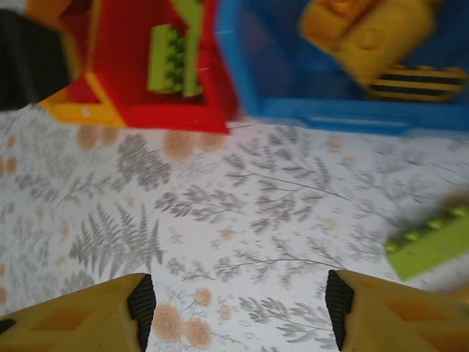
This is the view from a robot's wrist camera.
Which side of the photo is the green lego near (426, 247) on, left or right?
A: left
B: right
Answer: B
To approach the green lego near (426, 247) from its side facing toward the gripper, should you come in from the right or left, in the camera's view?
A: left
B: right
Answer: A
